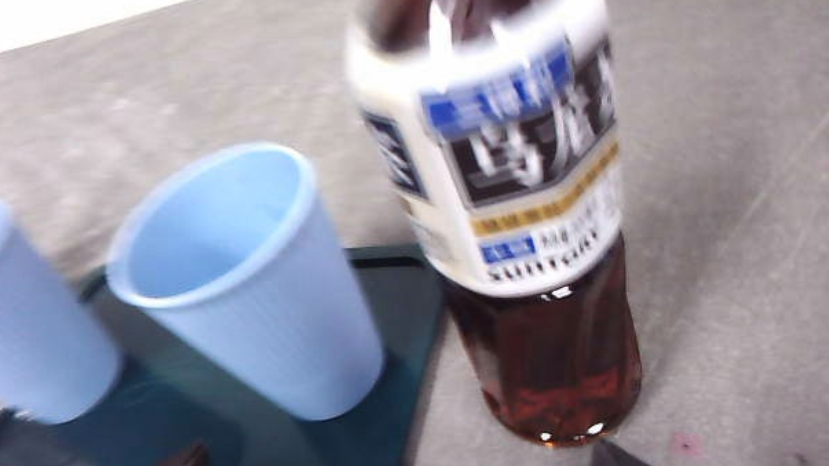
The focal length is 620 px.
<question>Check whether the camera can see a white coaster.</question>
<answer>no</answer>
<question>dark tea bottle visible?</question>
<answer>yes</answer>
